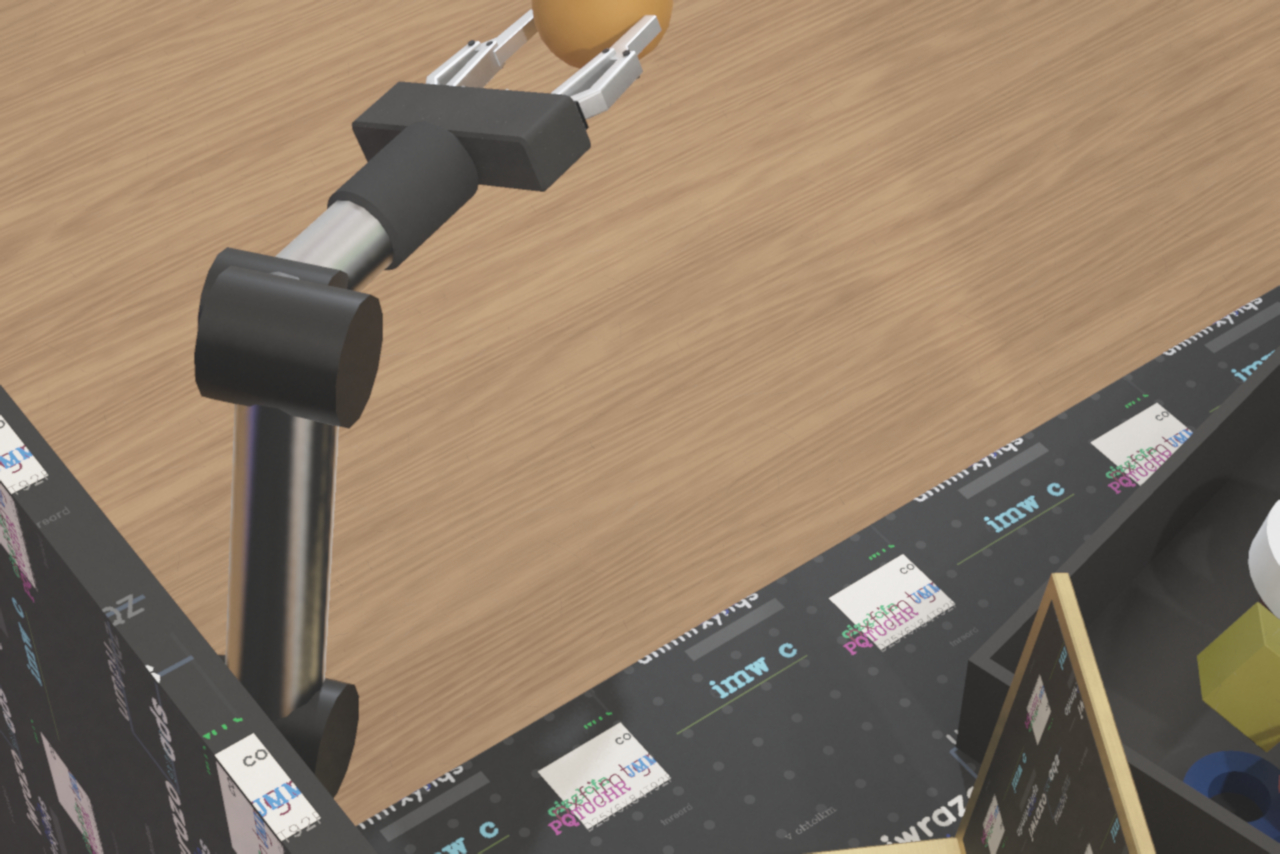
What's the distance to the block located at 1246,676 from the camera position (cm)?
135 centimeters
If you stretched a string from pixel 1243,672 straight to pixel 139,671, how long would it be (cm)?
69 centimeters
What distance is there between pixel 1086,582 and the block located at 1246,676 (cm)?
12 centimeters
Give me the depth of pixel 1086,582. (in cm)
144 centimeters
